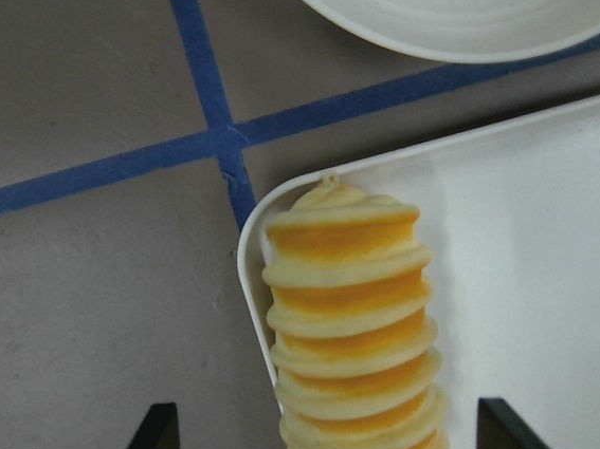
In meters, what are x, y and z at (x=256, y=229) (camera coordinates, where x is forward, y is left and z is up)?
(0.194, 0.017, -0.002)

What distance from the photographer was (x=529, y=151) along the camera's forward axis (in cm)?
20.5

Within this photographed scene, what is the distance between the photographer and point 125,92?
18.5cm

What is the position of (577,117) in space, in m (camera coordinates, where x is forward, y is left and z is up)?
(0.203, -0.112, 0.043)

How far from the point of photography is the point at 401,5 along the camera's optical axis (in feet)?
0.59

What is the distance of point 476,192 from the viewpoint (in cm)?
20.7

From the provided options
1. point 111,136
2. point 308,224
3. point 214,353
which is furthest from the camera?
point 214,353

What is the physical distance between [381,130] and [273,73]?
48 millimetres

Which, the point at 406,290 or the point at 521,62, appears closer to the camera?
the point at 406,290

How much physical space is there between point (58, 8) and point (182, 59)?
1.83 inches

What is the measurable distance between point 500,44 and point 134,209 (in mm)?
148

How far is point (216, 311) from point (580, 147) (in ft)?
0.55

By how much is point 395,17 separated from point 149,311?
0.493 feet

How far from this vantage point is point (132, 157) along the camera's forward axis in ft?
0.63

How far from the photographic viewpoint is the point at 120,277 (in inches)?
7.94

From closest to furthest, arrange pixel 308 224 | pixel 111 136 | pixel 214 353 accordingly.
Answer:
pixel 308 224
pixel 111 136
pixel 214 353

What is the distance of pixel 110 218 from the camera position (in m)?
0.20

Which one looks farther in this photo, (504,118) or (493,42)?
(504,118)

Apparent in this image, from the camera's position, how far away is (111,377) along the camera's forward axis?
21.2 cm

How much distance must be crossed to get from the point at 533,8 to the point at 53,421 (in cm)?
25.8

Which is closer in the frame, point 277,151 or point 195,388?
point 277,151

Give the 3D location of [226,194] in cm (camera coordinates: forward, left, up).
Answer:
(19.8, 2.9, 1.2)

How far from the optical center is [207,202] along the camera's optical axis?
0.650 feet
